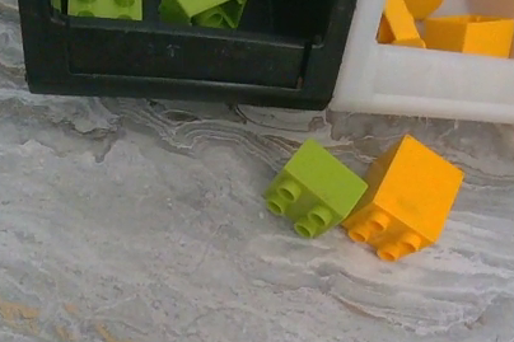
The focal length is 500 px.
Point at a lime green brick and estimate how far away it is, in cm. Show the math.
Pixel: (314, 187)
Edges: (283, 168), (344, 218)
Apparent span = √((344 - 283)² + (218 - 168)²) = 79 px
Real span ≈ 3.1 cm
Depth = focal length × real span / apparent span = 500 × 3.1 / 79 = 19.6 cm
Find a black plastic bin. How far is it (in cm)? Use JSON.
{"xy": [187, 60], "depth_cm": 19.0}
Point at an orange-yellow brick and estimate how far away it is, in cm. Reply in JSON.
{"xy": [406, 196], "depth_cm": 20.5}
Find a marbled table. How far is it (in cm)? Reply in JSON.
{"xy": [22, 308], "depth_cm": 18.7}
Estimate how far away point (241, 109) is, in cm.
23.4
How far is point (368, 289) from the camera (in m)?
0.22
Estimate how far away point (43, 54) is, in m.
0.17
